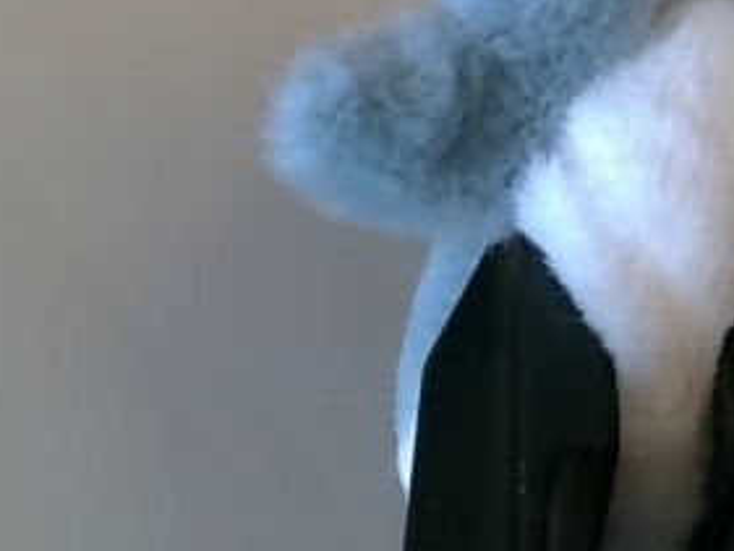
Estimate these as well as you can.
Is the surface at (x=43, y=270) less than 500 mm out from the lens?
Yes.

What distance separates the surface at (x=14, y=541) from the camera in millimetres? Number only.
189

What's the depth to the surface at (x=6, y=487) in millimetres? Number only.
191

